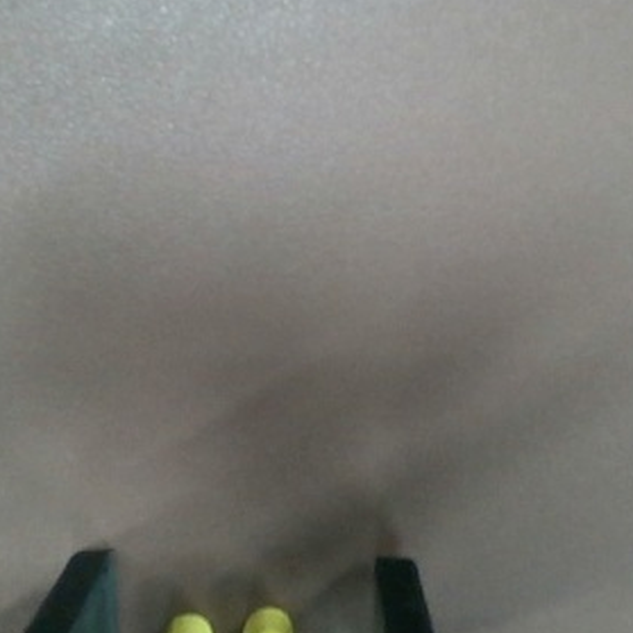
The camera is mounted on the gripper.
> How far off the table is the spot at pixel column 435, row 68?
0.0 cm
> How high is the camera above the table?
14.6 cm
